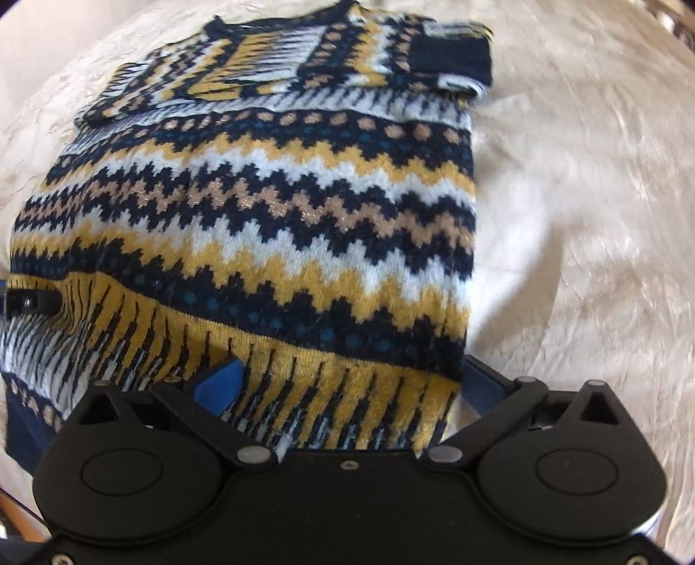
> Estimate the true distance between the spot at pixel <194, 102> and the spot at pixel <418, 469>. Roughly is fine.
28 cm
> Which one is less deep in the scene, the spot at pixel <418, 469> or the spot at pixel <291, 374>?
The spot at pixel <418, 469>
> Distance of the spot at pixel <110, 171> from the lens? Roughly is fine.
18 cm
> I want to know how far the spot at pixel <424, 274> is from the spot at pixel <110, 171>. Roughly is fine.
23 cm
